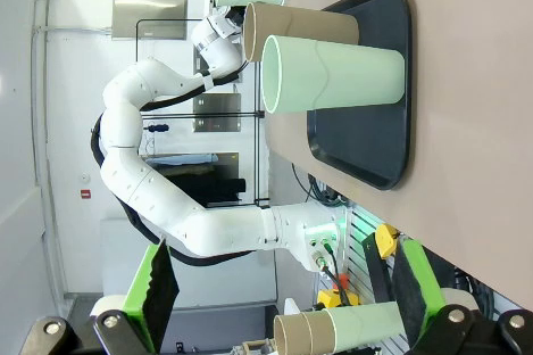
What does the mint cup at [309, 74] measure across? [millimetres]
72 mm
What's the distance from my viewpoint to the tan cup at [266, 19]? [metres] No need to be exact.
0.54 m
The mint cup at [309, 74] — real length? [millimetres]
171 mm
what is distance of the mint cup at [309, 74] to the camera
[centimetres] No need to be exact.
42 cm
